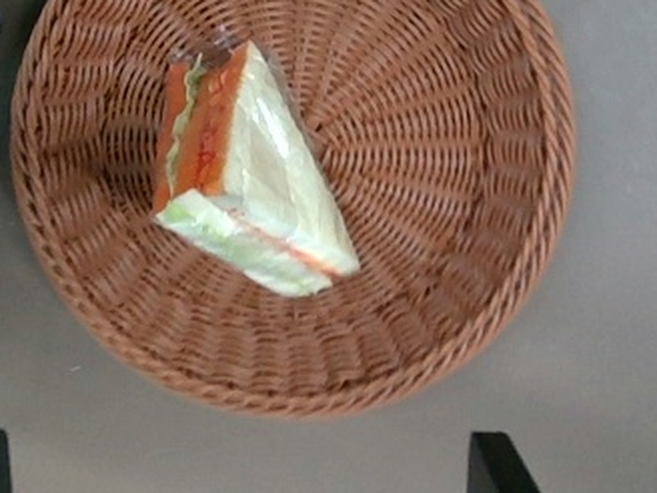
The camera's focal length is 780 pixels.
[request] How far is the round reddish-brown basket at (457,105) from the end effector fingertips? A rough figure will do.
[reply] 305 mm.
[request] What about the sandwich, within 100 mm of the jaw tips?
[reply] No.
